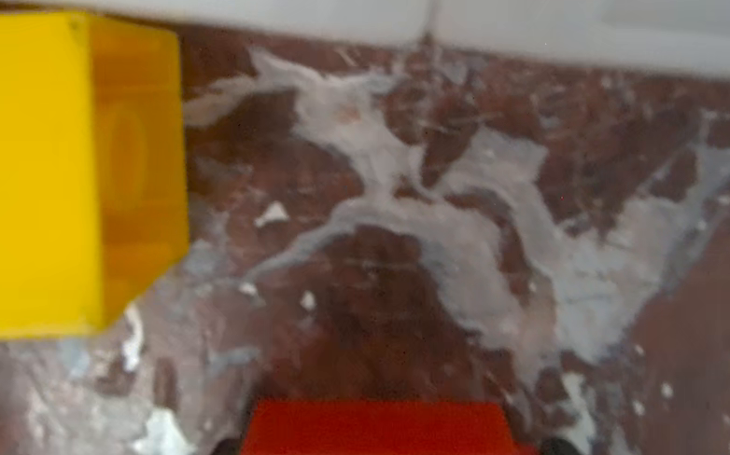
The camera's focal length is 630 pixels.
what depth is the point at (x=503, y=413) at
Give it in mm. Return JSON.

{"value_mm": 101}

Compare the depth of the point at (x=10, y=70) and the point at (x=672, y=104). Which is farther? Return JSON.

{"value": "point at (x=672, y=104)"}

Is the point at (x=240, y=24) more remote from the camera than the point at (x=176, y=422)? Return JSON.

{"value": false}

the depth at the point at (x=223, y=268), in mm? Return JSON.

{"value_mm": 101}

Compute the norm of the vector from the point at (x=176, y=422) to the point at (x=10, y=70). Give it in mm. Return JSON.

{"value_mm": 61}

